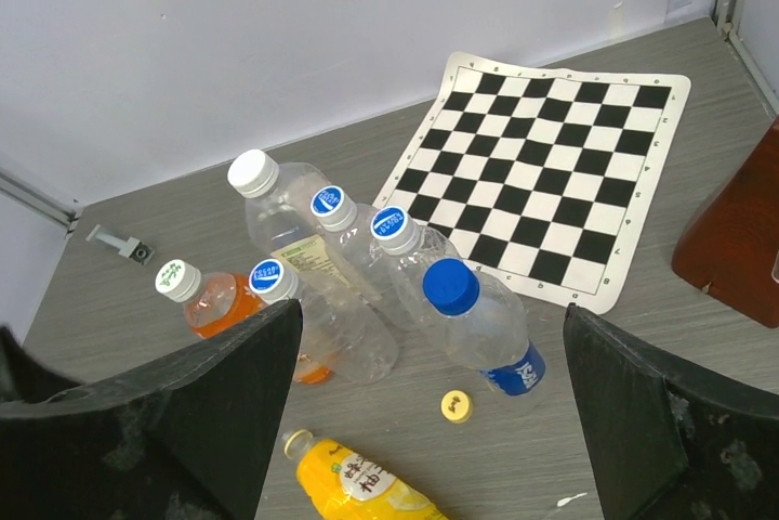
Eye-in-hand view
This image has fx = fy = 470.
### To line up with the yellow cap at pixel x=457, y=401, should the gripper sidestep left or right?
right

### In the wrist camera image, does the blue cap at pixel x=450, y=281 need to be moved right or left to be at the wooden metronome?
right

### The blue cap at pixel x=450, y=281 is fixed. To meet it, should the yellow cap at pixel x=457, y=401 go farther from the camera or closer to the camera? Reply with one of those two words.
closer

### Is the gripper to the left or right of the yellow bottle in the image?
right

### Compared with the blue cap at pixel x=450, y=281, is the yellow bottle farther from the camera or closer to it?
farther

### For moving the yellow cap at pixel x=457, y=401 to the wooden metronome, state the direction in the image: up or down.
up

### To reach the yellow bottle in this image, which way should the yellow cap at pixel x=457, y=401 go vertically?
down

### Relative to the photo, should the blue cap at pixel x=450, y=281 be pushed down or up so it arrives at the yellow cap at pixel x=457, y=401?
down

